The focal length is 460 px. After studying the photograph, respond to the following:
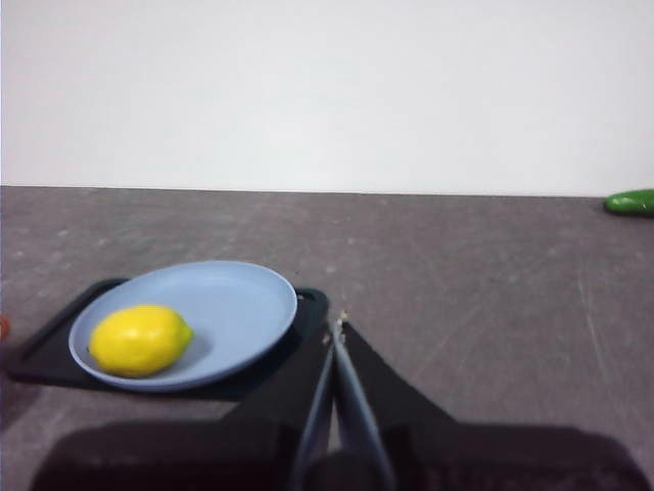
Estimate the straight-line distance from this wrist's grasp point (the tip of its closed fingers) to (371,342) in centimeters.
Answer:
31.6

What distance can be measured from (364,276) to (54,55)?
67.7 cm

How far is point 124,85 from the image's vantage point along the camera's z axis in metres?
0.80

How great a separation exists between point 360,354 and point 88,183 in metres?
0.92

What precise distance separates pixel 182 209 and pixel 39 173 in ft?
1.15

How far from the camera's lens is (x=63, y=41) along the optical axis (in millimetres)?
779

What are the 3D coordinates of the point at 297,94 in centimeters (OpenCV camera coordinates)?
(-6.1, -24.6, 75.9)

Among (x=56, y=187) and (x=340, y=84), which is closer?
(x=340, y=84)

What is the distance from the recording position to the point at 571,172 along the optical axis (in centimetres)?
74.4

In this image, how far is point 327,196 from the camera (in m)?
0.79

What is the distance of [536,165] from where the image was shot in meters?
0.75

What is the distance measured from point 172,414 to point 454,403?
219mm

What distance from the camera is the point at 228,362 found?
39.5cm

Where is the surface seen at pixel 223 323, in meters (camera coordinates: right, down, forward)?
(-0.109, 0.077, 0.448)

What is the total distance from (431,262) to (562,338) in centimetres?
17.9

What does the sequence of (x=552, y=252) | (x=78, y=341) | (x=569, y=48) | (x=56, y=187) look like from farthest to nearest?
(x=56, y=187)
(x=569, y=48)
(x=552, y=252)
(x=78, y=341)

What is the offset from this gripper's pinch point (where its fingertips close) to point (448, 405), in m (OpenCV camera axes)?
(0.087, 0.096, 0.236)

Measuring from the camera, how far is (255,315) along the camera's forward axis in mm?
455

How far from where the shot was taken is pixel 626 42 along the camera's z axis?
66.0 centimetres

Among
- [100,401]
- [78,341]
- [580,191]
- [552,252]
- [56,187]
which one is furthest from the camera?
[56,187]

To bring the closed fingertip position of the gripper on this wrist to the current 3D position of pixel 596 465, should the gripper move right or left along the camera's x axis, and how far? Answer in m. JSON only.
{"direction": "right", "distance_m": 0.029}

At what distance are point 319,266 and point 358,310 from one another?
108mm

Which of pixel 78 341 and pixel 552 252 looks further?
pixel 552 252

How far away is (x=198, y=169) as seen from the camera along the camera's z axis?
2.753 ft

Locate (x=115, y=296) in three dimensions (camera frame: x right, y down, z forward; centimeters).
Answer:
(-22.0, 5.2, 46.6)

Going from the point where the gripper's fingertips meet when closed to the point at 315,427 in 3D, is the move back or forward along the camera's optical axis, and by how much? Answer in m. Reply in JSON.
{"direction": "back", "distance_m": 0.032}

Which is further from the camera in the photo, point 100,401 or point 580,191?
point 580,191
